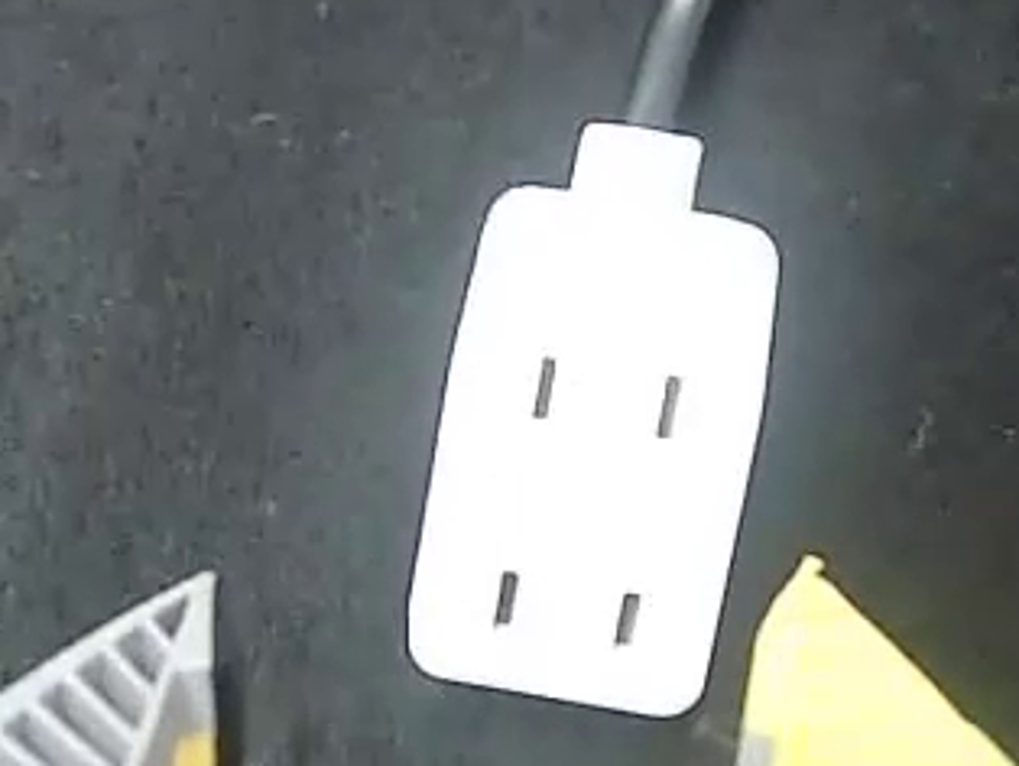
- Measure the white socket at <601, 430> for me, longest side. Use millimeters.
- Estimated 56 millimeters.
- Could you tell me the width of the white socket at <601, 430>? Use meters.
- About 0.030 meters across.
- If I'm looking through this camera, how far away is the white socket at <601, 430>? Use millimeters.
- Its depth is about 139 millimeters.
